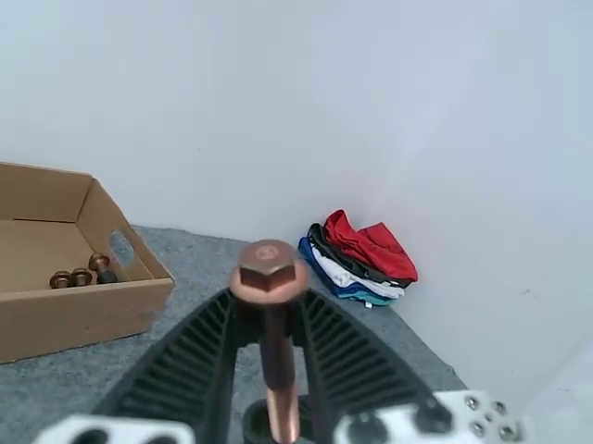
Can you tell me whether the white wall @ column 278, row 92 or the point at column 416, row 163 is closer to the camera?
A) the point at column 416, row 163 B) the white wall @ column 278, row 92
B
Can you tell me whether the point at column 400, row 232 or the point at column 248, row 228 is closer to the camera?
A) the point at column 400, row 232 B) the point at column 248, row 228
B
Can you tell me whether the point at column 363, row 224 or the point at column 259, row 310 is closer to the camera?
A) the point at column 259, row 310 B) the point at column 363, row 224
A
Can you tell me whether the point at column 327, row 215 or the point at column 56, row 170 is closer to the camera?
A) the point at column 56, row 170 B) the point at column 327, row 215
A
